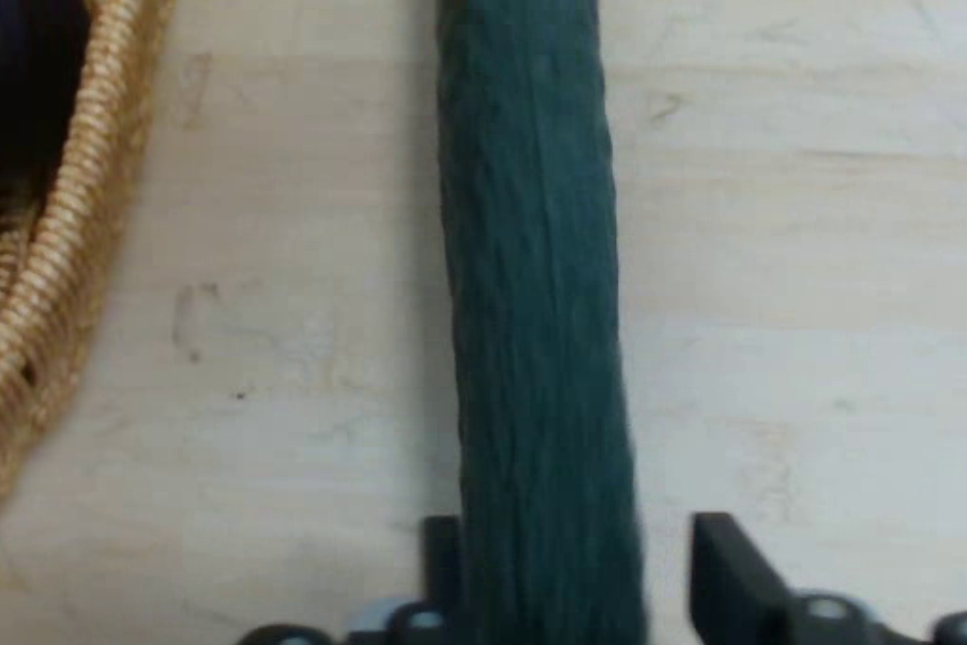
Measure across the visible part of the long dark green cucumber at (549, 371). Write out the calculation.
Real size ~ 3.0 cm
Edge pixels: (456, 378), (621, 366)
Size in the image = sqrt((621 - 456)**2 + (378 - 366)**2) = 165 px
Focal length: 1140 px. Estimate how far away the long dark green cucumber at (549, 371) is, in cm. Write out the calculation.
Depth = focal length * real size / size in the image = 1140 * 3.0 / 165 = 20.7 cm
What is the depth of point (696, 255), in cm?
28.3
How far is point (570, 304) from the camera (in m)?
0.208
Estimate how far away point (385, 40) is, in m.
0.312
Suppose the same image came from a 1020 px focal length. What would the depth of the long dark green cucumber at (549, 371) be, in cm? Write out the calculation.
Depth = focal length * real size / size in the image = 1020 * 3.0 / 165 = 18.5 cm
